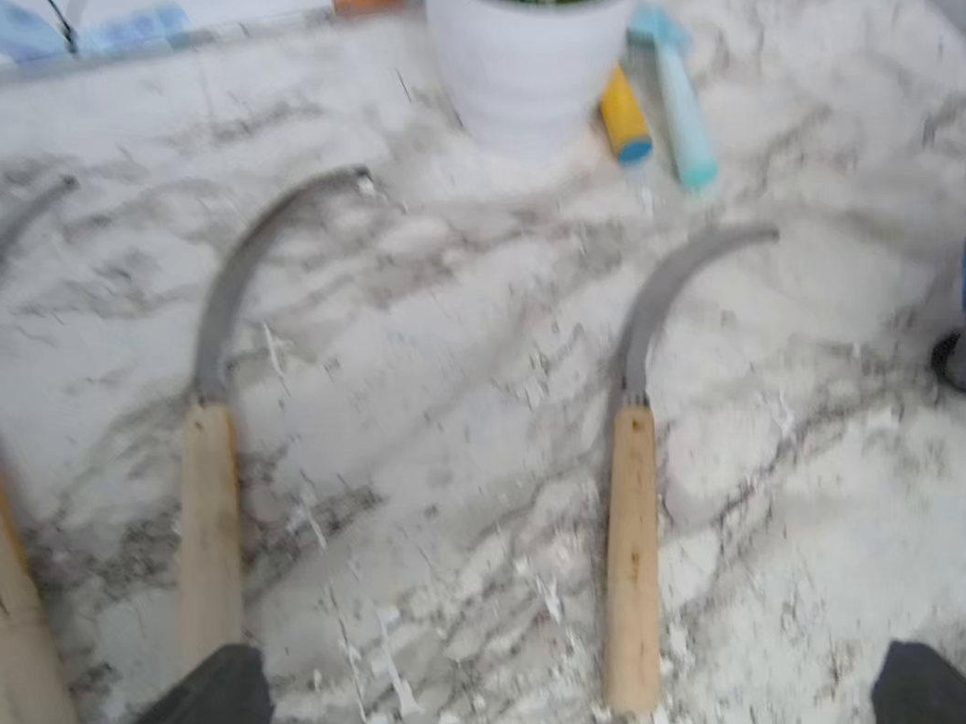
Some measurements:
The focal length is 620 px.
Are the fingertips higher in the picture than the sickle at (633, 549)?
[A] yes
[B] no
[B] no
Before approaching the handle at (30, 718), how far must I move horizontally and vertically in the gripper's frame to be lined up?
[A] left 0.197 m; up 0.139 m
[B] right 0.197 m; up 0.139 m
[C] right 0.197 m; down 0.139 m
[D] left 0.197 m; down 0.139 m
[D] left 0.197 m; down 0.139 m
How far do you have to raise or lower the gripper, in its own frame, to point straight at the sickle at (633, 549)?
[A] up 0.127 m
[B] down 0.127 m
[B] down 0.127 m
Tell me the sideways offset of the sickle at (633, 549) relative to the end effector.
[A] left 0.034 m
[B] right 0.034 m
[B] right 0.034 m
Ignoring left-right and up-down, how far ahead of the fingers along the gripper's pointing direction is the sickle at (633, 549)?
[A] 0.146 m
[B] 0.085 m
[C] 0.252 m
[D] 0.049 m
[A] 0.146 m
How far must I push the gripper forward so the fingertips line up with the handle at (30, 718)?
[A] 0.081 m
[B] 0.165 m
[A] 0.081 m
